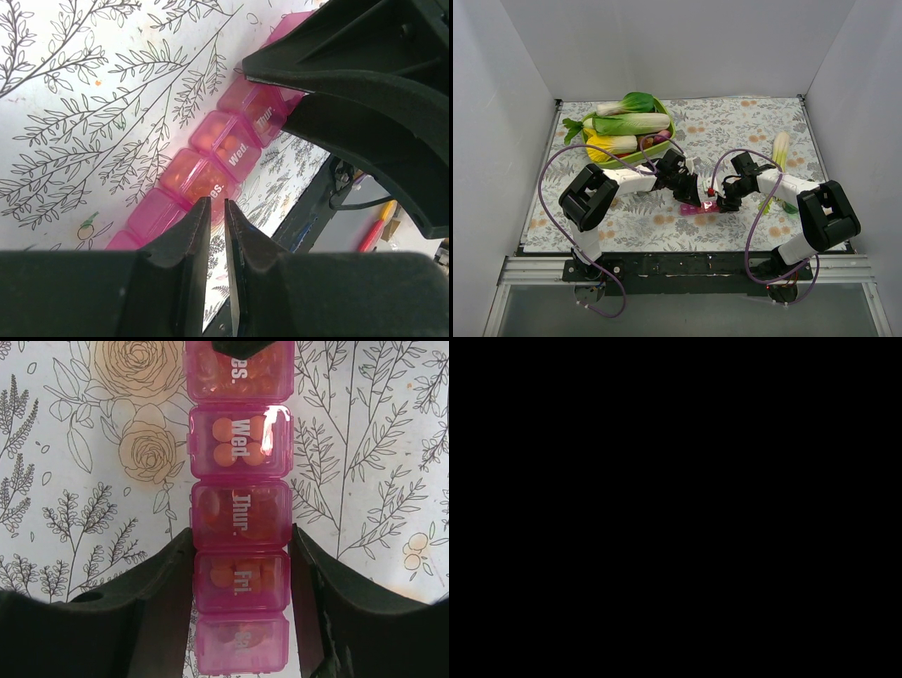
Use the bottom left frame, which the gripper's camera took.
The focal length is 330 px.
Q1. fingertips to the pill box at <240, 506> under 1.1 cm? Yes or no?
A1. No

